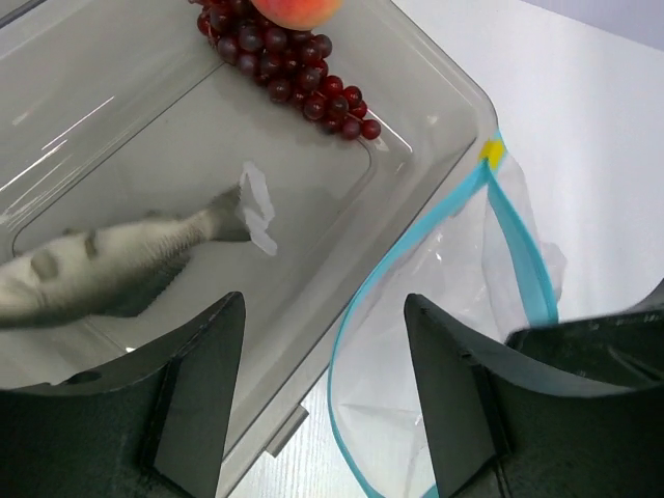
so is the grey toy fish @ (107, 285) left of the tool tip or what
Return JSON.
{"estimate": true}

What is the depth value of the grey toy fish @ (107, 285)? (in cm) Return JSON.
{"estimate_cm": 30.5}

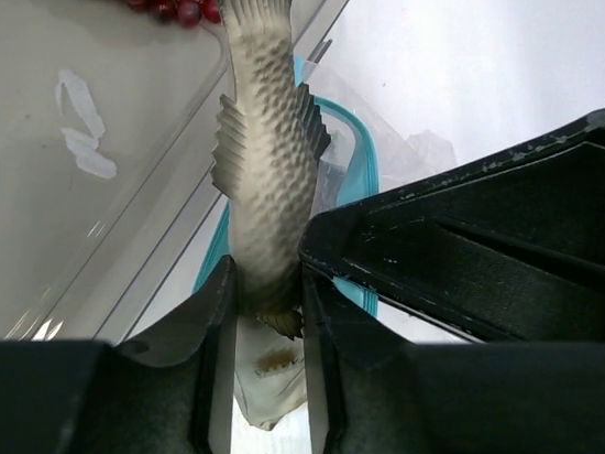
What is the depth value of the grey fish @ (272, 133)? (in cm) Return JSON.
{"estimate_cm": 12.4}

